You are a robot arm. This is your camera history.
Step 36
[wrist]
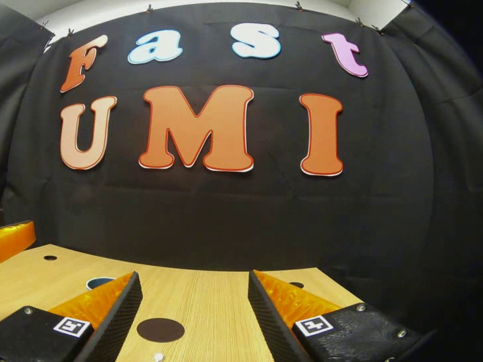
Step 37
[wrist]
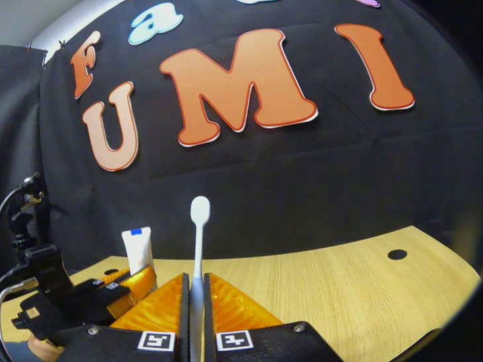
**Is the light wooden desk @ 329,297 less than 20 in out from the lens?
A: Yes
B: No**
A

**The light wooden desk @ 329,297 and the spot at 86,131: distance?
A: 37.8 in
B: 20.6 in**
A

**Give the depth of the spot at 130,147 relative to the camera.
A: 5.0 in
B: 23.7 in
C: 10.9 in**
B

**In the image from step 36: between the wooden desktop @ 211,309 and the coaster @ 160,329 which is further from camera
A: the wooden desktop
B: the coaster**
A

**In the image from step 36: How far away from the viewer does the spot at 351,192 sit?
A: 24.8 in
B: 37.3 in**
A

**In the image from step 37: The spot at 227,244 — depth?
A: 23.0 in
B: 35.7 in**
A

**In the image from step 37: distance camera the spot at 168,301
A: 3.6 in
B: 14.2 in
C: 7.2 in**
A

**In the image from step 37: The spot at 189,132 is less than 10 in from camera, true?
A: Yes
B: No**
B

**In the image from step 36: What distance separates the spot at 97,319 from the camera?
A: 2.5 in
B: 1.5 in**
A

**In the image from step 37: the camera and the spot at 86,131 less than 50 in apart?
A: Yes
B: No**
A

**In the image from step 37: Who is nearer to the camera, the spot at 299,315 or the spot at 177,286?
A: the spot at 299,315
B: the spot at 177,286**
B

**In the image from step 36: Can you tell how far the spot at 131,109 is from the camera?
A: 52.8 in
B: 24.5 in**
B

